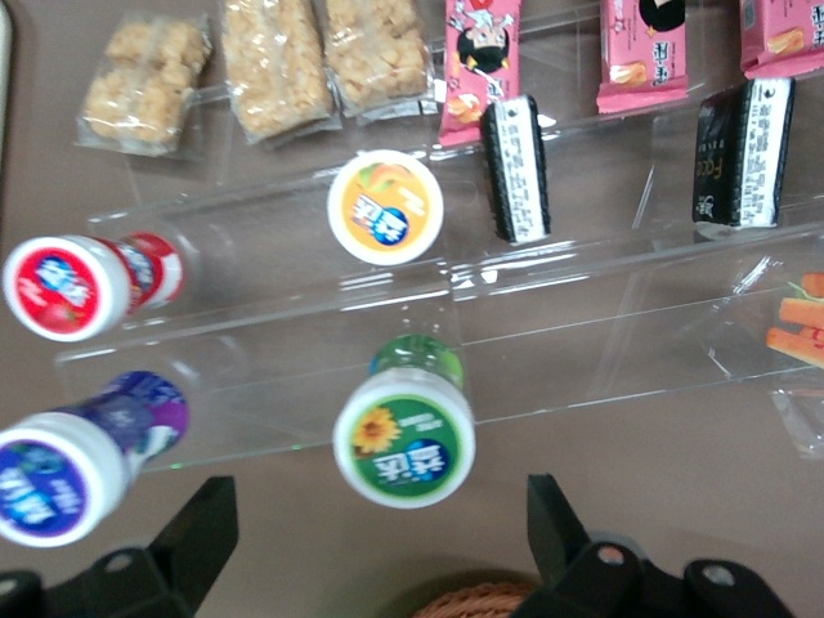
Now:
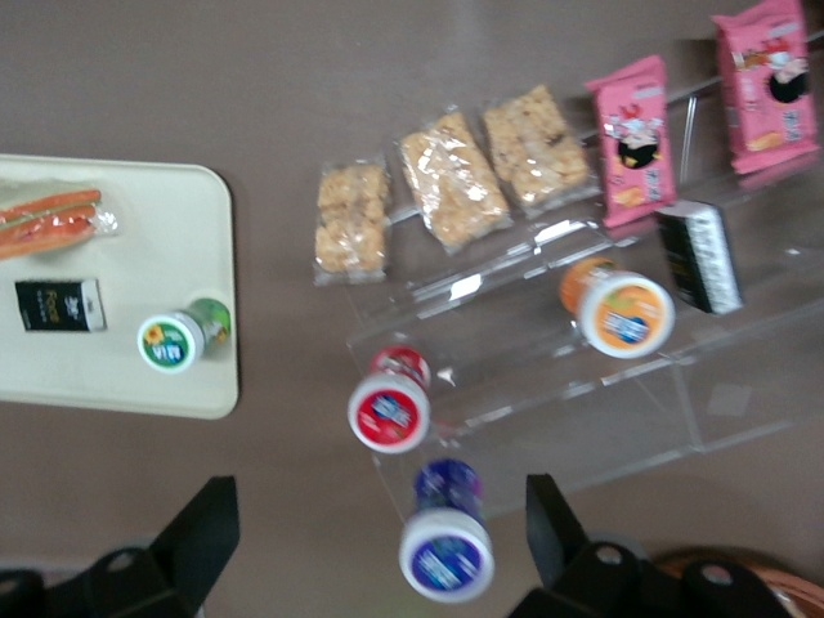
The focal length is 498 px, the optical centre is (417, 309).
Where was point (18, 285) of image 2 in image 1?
out of view
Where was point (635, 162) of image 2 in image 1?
[476, 65]
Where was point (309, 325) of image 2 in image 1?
[91, 214]
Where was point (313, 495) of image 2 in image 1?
hidden
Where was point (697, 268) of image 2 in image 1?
[502, 178]
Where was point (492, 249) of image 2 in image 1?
[321, 159]
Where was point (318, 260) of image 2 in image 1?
[87, 116]
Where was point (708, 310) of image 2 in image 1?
[508, 238]
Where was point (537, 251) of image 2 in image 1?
hidden
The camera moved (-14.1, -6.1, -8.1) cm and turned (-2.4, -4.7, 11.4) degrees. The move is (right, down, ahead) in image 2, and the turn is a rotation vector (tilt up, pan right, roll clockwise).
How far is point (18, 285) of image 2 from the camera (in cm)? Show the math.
Match in image 1: out of view, so can't triangulate
Estimated depth: about 49.6 cm
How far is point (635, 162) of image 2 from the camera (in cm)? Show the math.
Match in image 1: (476, 65)
Lens distortion: small
Without the rotation = (476, 65) rotated by (2.4, 4.7, -11.4) degrees = (466, 25)
Parallax in x = 466 - 635 = -169 px
Pixels from centre = 466 - 417 = 49 px
Depth = (focal length * move right - pixels from centre * move ahead) / parallax = (498 * (-14.1) - 49 * (-8.1)) / (-169) = (-7021.8 - (-396.9)) / (-169) = -6624.9 / (-169) = 39.2 cm
